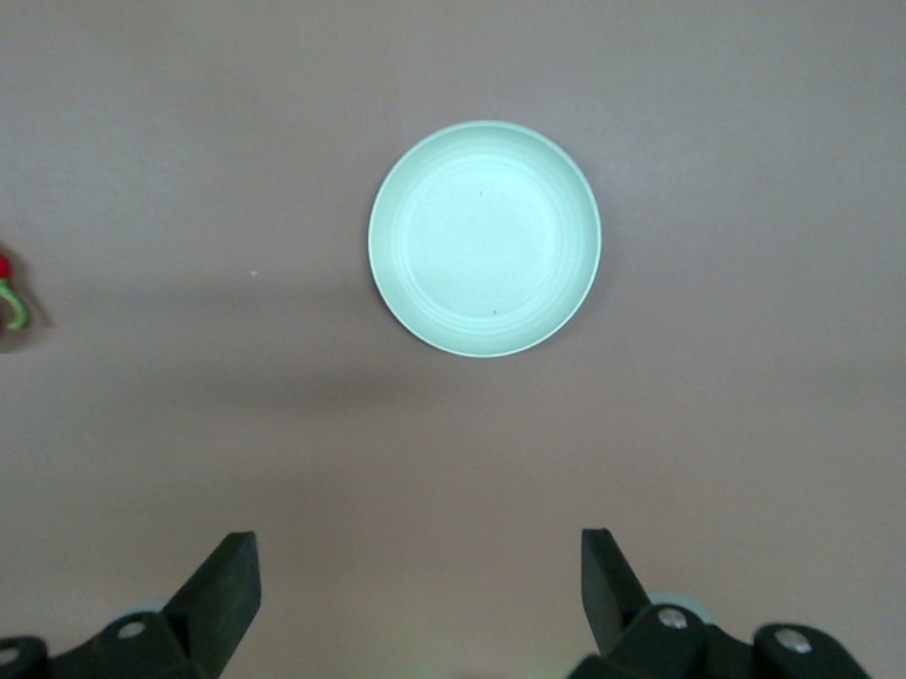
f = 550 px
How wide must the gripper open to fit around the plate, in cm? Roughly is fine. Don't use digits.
Twenty-three centimetres.
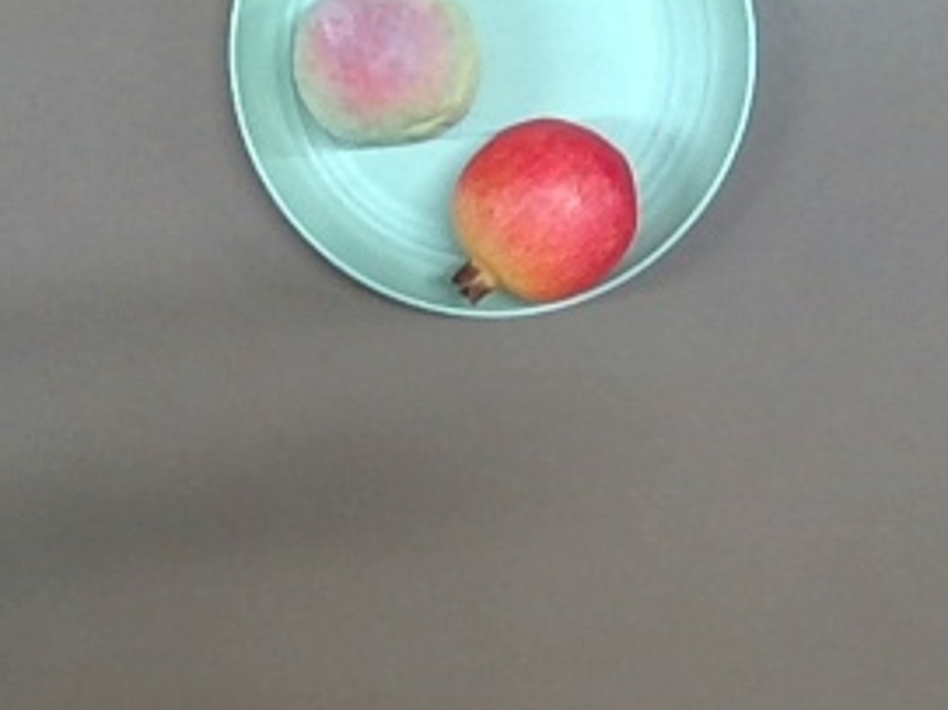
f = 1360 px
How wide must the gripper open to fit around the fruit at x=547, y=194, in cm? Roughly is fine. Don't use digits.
Seven centimetres.
